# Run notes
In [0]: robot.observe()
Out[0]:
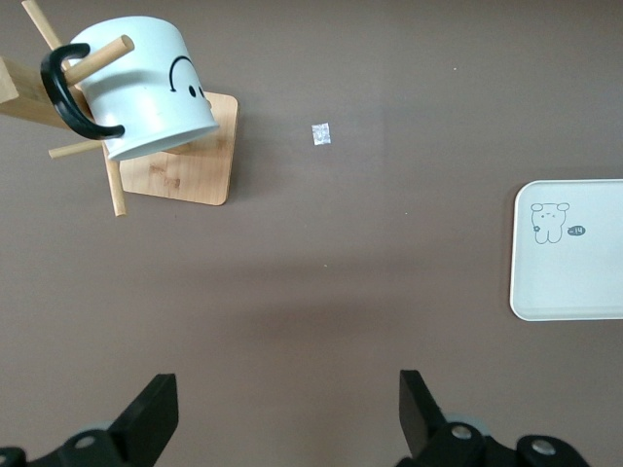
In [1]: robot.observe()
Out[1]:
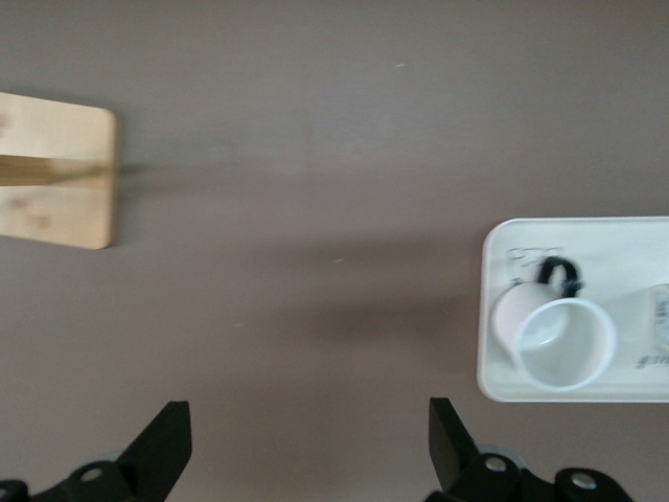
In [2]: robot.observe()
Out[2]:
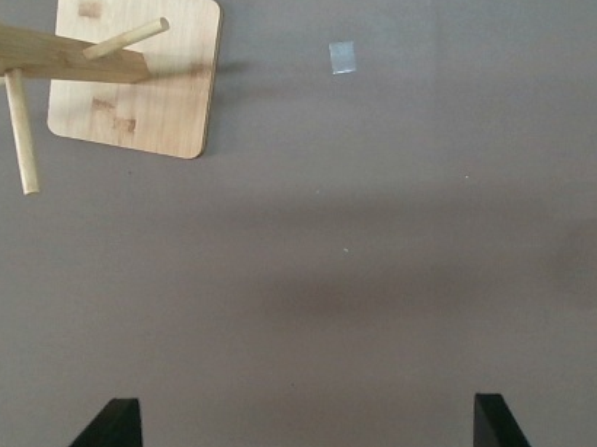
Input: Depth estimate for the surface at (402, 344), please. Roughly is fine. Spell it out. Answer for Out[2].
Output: Six hundred ten millimetres.
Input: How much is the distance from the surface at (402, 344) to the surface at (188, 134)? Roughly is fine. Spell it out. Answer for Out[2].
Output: Three hundred sixteen millimetres.
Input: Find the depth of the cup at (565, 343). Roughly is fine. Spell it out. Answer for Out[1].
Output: Four hundred sixty-nine millimetres.
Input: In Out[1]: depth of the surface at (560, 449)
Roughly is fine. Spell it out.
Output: Four hundred ninety-nine millimetres.
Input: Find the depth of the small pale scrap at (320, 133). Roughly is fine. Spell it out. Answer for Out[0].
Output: Five hundred fifty-eight millimetres.
